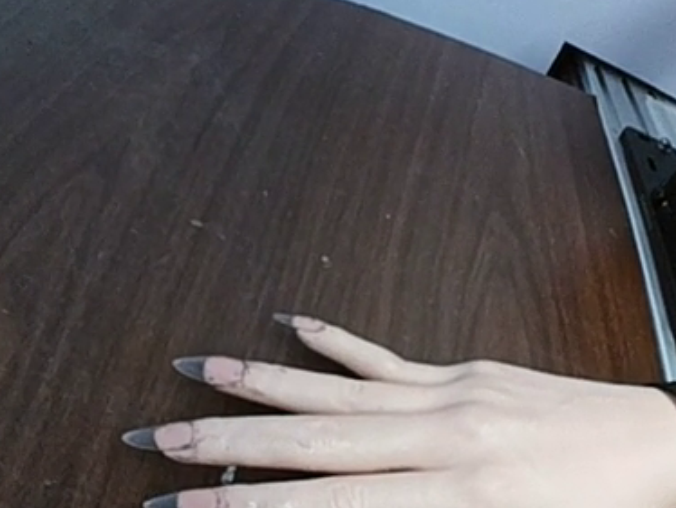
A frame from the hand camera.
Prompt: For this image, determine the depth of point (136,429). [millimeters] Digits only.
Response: 181

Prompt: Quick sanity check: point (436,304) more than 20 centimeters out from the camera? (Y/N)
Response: Y.

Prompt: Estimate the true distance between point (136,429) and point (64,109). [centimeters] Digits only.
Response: 16.9

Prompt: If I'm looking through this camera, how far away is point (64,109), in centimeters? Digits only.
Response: 27.2

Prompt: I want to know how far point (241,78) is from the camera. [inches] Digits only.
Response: 12.8

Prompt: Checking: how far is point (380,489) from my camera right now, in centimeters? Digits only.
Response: 16.3

